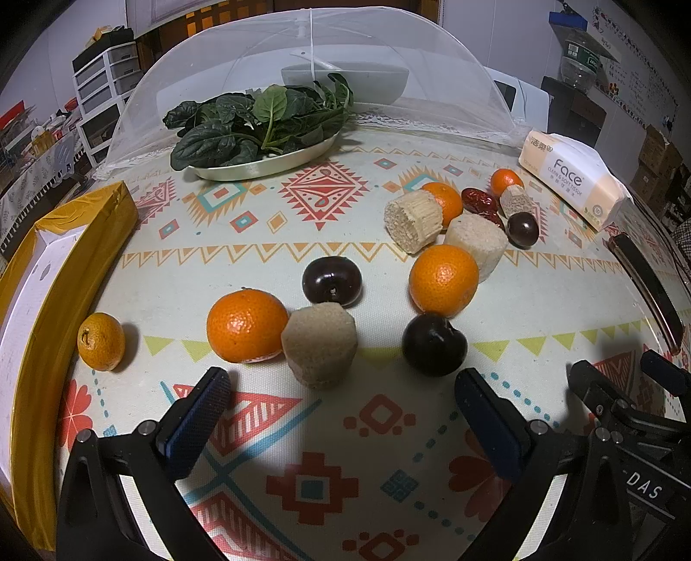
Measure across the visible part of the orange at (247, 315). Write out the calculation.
Actual size ≈ 2.9 cm
Endpoints: (247, 288), (247, 362)
Size in pixels = 362 - 288 = 74 px
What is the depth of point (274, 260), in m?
0.156
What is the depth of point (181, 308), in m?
0.135
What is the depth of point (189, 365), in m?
0.115
